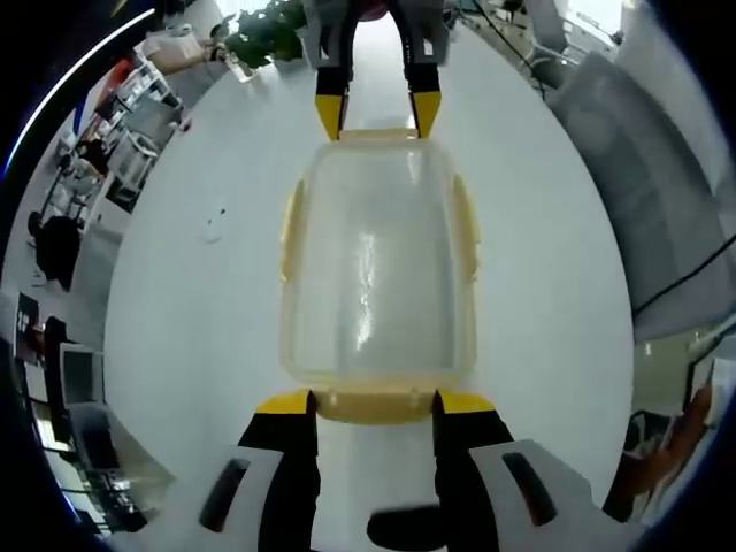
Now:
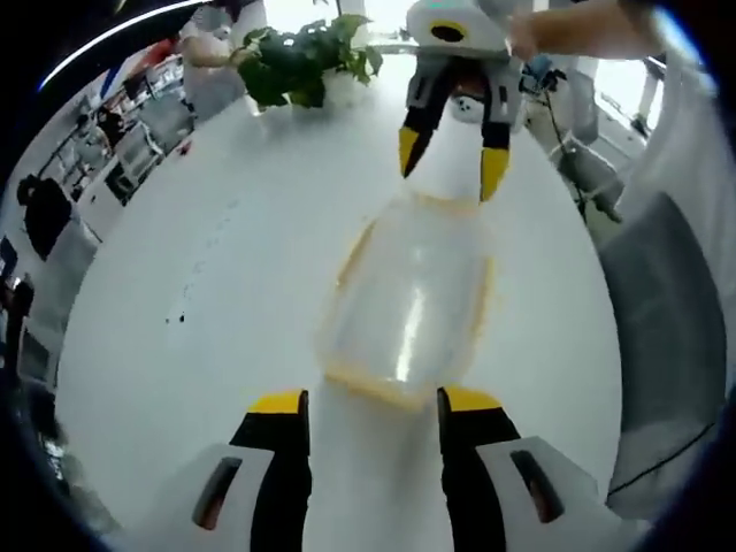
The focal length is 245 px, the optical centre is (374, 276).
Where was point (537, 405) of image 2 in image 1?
[512, 194]
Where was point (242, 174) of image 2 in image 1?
[249, 116]
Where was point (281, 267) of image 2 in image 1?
[296, 150]
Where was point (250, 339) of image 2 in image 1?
[280, 195]
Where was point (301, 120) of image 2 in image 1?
[286, 71]
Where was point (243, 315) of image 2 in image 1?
[273, 184]
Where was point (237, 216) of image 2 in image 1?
[254, 138]
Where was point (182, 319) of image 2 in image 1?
[222, 212]
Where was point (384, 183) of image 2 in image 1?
[362, 89]
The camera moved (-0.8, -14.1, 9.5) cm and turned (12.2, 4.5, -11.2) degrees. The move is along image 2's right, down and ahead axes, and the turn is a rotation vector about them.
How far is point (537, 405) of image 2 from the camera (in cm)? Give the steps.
In image 1: (512, 194)
Lens distortion: too large to triangulate
Depth ≈ 18.0 cm
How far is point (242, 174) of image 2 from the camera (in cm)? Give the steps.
In image 1: (249, 116)
Lens distortion: too large to triangulate
Depth ≈ 39.8 cm
